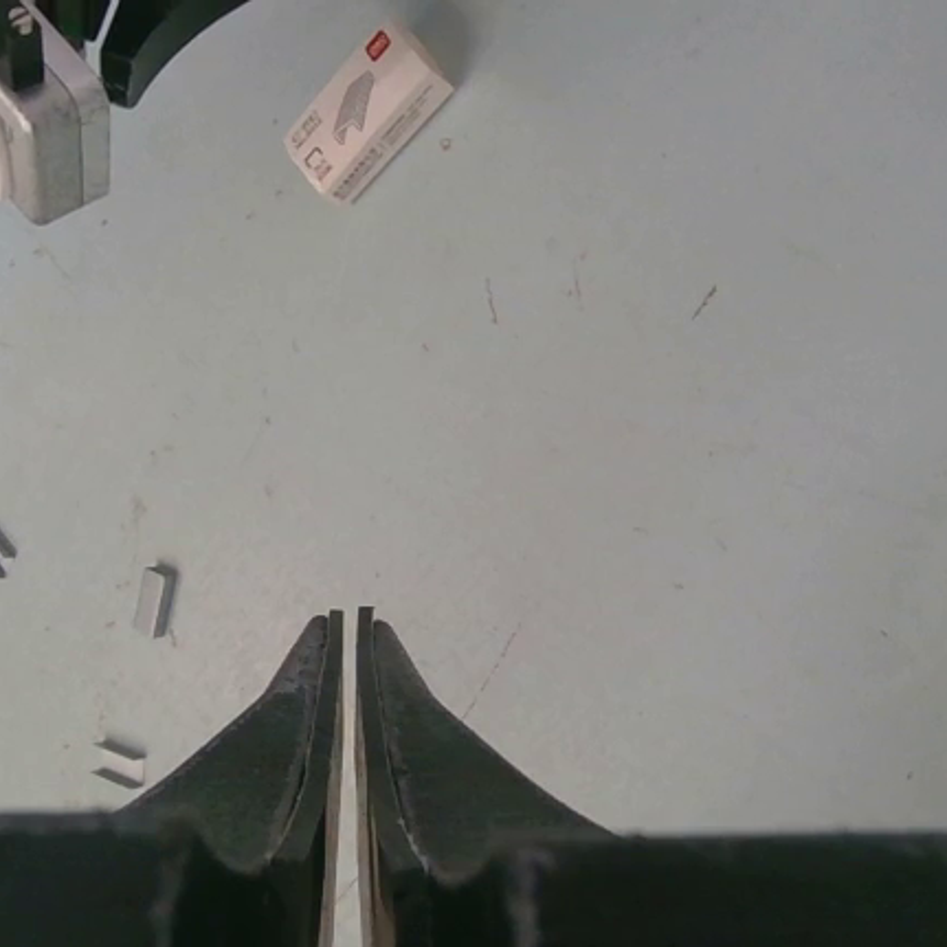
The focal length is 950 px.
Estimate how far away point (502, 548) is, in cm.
30.2
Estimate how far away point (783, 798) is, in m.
0.254
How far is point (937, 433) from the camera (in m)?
0.235
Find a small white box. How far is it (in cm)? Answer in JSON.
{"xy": [385, 93], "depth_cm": 30.6}
